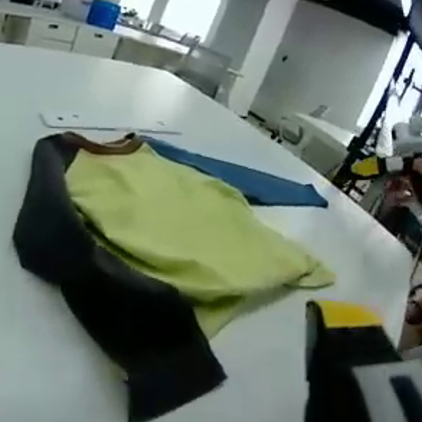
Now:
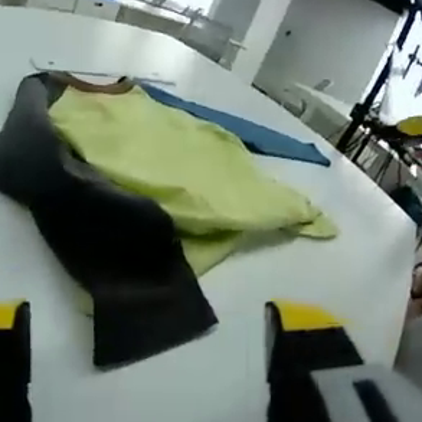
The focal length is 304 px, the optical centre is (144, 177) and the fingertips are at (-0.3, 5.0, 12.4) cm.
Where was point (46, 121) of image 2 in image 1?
[64, 195]
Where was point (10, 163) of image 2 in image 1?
[37, 246]
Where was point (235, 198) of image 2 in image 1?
[239, 262]
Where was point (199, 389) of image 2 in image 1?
out of view
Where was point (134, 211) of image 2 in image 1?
[152, 296]
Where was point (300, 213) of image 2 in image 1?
[299, 269]
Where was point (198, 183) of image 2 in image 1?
[206, 251]
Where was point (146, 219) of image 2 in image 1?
[163, 302]
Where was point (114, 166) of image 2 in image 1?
[130, 239]
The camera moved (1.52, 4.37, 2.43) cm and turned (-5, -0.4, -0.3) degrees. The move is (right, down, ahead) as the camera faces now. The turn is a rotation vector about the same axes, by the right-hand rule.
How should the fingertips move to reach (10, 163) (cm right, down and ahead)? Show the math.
Match in image 1: (37, 246)
Lens distortion: too large to triangulate
Estimated depth ~ 20.8 cm
Right of the camera ~ -9.8 cm
Down from the camera ~ -1.0 cm
Offset = (right, down, depth) - fingertips = (-9.8, -1.0, 20.8) - (-0.3, 5.0, 12.4) = (-9.5, -6.0, 8.4) cm
Is that point where the fingertips would close? no
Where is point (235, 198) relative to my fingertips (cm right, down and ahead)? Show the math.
Match in image 1: (239, 262)
Lens distortion: too large to triangulate
Estimated depth ~ 27.7 cm
Right of the camera ~ 8.6 cm
Down from the camera ~ 1.9 cm
Offset = (right, down, depth) - fingertips = (8.6, 1.9, 27.7) - (-0.3, 5.0, 12.4) = (8.9, -3.1, 15.3) cm
Is that point where the fingertips would close? no
